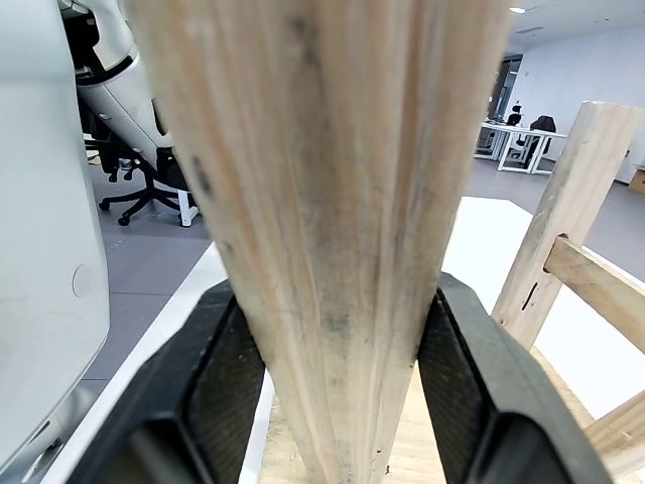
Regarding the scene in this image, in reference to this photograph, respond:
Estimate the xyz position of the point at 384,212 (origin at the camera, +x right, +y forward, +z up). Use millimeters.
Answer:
(9, 55, 8)

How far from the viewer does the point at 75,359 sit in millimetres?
206

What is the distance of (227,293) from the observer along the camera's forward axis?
0.236 feet

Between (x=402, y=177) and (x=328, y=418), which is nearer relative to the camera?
(x=402, y=177)

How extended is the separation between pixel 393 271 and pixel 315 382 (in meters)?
0.041

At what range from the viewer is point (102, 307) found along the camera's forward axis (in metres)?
0.230

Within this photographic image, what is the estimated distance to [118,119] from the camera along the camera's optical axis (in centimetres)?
30.3

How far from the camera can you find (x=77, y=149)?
19.9cm

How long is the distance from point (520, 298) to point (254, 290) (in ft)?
0.735

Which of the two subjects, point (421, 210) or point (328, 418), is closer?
point (421, 210)

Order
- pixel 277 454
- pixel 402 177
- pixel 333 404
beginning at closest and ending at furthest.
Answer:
pixel 402 177
pixel 333 404
pixel 277 454

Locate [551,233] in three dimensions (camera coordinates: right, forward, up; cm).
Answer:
(14.1, 19.8, 1.5)

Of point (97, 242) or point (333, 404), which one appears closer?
point (333, 404)

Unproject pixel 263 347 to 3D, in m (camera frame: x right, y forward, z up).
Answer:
(-0.017, 0.076, -0.023)

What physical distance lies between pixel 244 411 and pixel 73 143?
0.218m

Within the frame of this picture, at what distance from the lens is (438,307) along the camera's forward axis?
0.068 metres

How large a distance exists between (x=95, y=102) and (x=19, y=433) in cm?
27.7

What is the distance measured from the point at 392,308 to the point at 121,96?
0.347 meters

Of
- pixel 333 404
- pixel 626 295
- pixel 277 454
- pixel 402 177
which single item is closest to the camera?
pixel 402 177

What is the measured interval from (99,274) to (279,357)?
0.720ft

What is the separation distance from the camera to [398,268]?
60mm

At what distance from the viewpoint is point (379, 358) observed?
0.248 ft

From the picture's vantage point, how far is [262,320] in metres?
0.069
